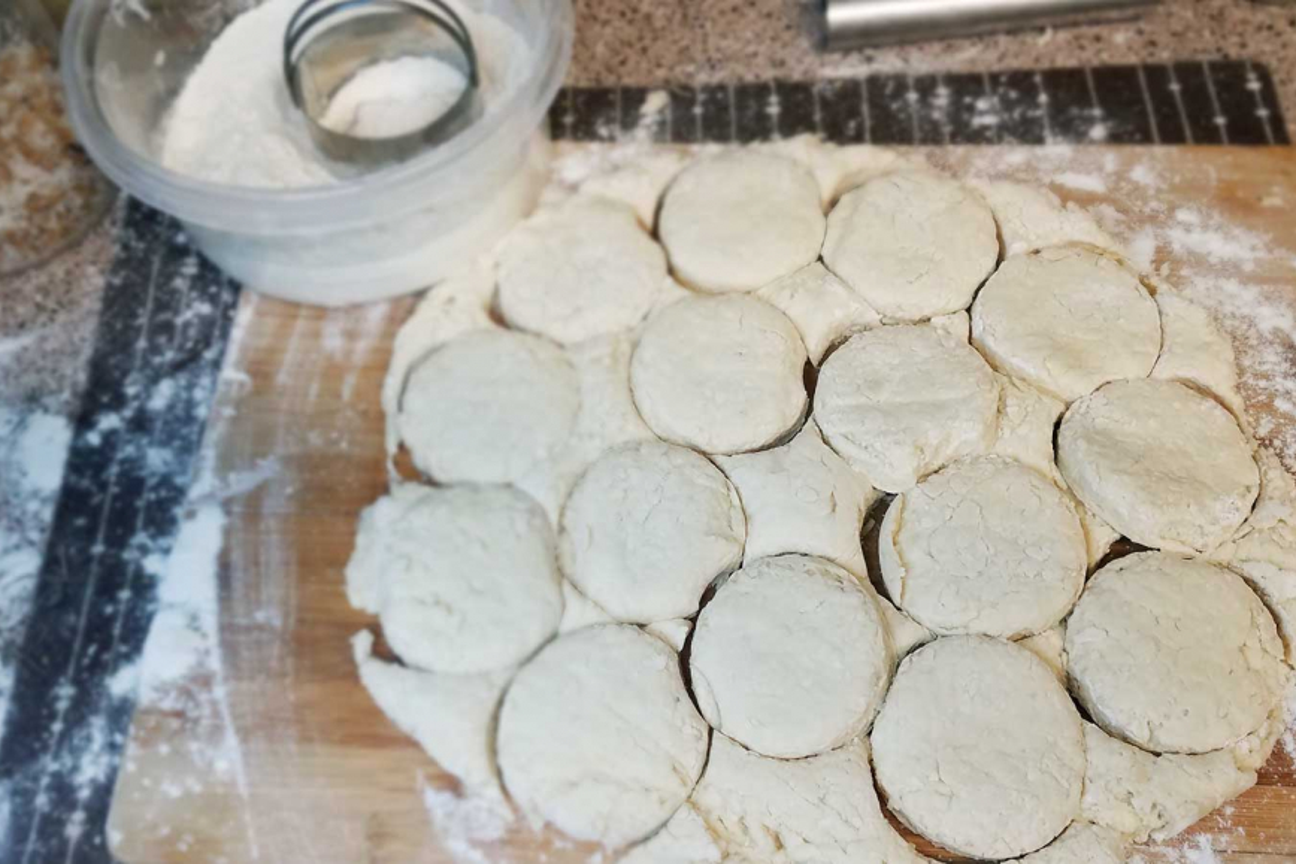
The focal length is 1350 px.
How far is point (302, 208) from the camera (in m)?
0.413
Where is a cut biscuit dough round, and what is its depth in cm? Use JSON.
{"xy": [1174, 654], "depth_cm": 39.7}
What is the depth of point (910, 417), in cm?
42.3
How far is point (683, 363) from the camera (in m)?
0.437
